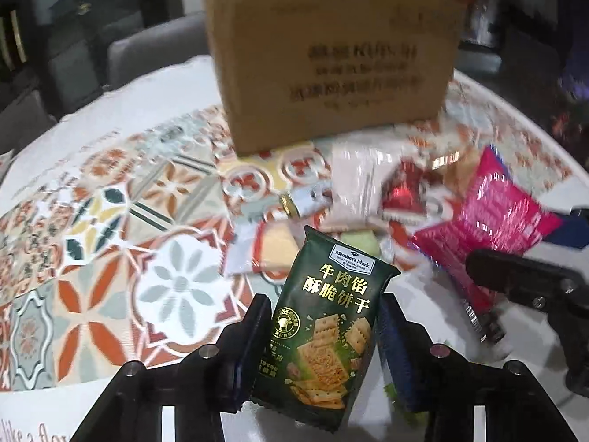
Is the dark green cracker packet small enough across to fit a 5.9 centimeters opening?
yes

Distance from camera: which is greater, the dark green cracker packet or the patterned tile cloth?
the patterned tile cloth

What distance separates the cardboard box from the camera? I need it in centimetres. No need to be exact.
17 centimeters

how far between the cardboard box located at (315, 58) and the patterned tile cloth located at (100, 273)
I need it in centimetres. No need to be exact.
23 centimeters

